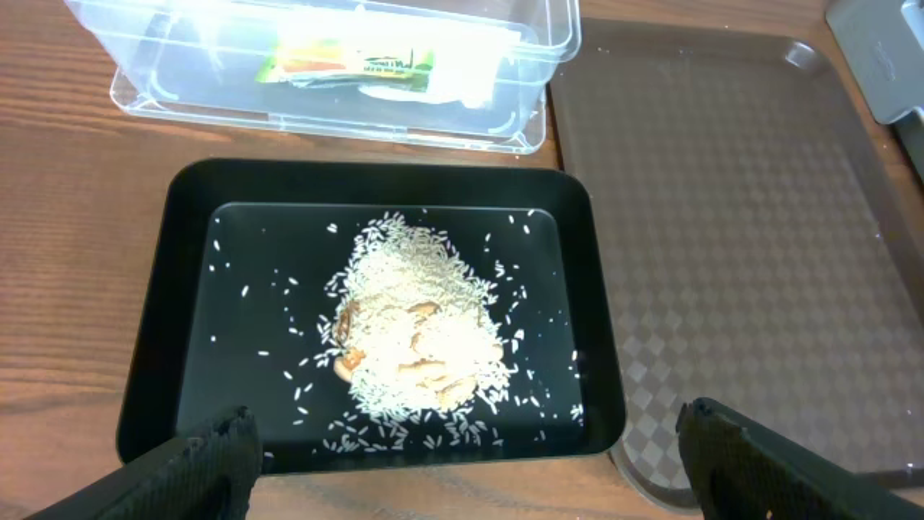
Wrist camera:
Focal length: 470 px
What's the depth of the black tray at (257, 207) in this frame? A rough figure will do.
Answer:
Roughly 33 cm
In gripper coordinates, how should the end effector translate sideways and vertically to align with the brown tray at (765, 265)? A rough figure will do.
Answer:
Right by 24 cm and down by 9 cm
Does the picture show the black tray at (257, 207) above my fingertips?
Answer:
Yes
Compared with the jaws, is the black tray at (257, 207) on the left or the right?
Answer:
Left
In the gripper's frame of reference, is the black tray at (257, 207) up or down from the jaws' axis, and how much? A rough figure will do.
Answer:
Down by 4 cm
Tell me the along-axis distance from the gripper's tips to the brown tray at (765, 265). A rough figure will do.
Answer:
Roughly 26 cm
